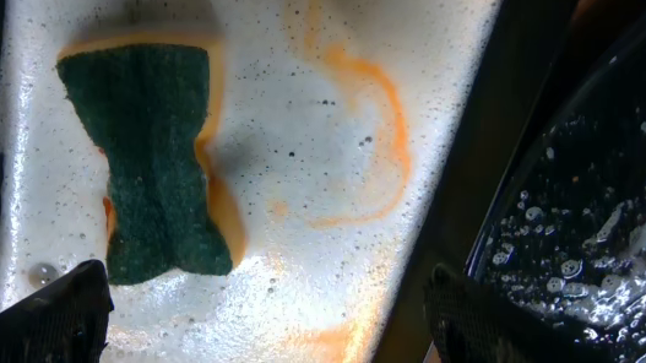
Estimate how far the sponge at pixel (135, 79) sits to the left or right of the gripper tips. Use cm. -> Left by 4.0 cm
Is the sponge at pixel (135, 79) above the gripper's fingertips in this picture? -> Yes
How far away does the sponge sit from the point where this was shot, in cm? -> 12.2 cm
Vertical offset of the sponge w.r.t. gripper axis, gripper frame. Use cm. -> Up by 3.6 cm
